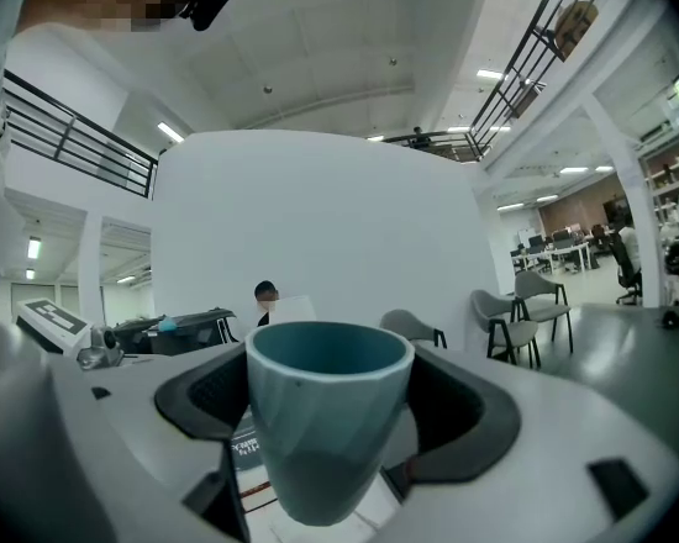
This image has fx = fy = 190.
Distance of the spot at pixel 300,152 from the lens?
It's 1753 millimetres away.

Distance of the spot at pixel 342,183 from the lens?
It's 1689 millimetres away.

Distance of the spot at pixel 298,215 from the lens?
It's 1705 millimetres away.

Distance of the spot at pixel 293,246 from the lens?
It's 1688 millimetres away.

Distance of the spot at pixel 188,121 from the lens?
It's 2924 millimetres away.

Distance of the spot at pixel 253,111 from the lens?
It's 4061 millimetres away.

